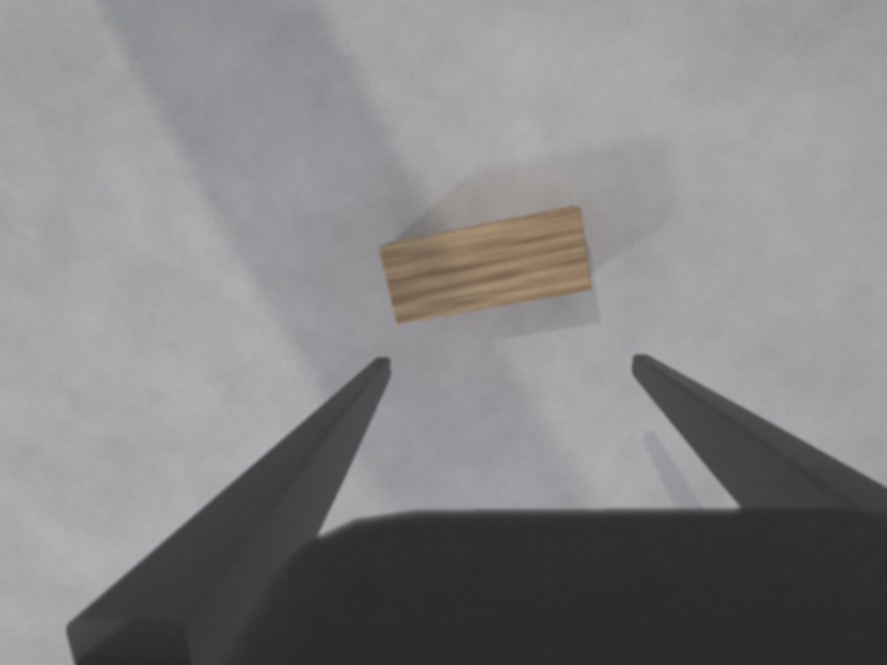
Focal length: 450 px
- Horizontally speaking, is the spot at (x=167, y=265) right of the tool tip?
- no
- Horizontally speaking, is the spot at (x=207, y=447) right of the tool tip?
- no
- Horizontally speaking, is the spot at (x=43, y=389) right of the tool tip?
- no
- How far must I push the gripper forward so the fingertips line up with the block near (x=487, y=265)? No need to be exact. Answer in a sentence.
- For the fingertips to be even with the block near (x=487, y=265), the arm must advance 6 centimeters.
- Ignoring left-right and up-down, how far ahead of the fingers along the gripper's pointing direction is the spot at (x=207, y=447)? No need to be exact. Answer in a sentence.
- To be level with the spot at (x=207, y=447), the gripper must still advance 10 centimeters.
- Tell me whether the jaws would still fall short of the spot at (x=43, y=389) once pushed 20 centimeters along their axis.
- no
